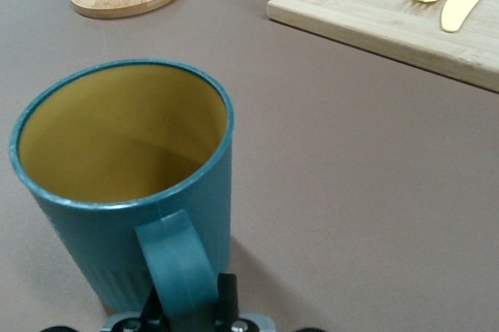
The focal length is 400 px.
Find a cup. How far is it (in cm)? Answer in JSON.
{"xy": [121, 147], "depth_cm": 19.0}
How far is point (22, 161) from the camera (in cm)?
14.0
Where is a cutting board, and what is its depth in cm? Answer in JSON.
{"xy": [355, 3], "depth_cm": 36.8}
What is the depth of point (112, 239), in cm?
13.0
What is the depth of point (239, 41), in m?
0.374
